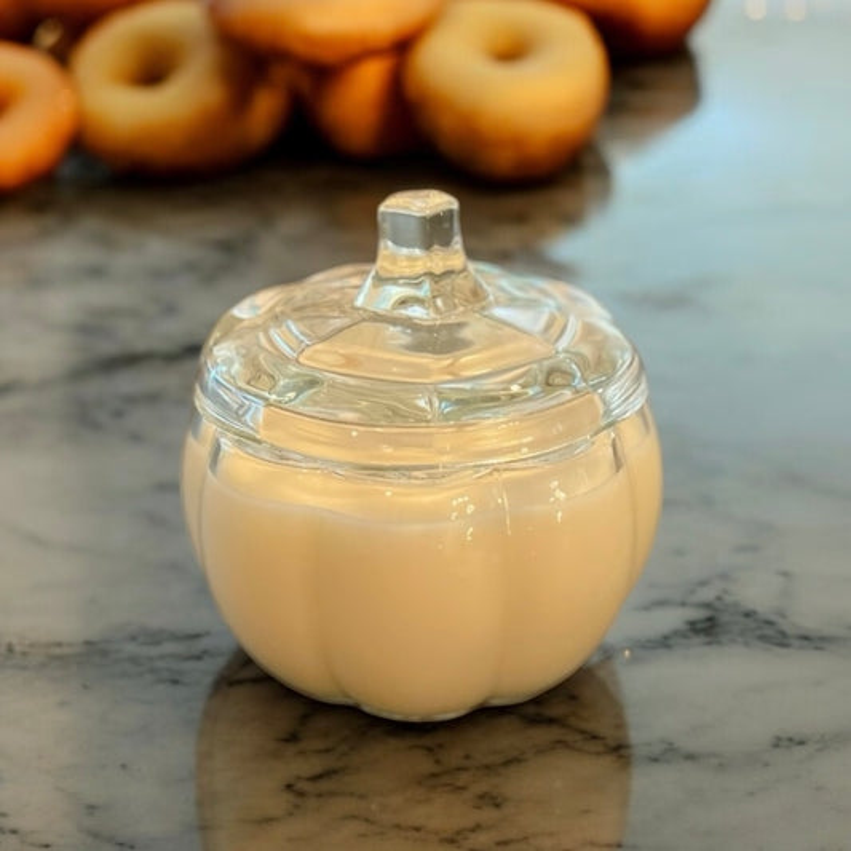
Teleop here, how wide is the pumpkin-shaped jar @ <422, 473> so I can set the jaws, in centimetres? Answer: About 10.5cm.
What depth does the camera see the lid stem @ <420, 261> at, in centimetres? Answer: Looks like 45.6cm.
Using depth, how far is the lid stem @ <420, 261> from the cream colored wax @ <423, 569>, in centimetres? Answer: approx 6.8cm
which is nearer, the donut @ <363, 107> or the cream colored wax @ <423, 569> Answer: The cream colored wax is the nearer one.
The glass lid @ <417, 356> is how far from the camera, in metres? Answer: Its depth is about 0.441m.
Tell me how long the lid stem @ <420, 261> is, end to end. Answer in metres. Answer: Around 0.027m, longest side.
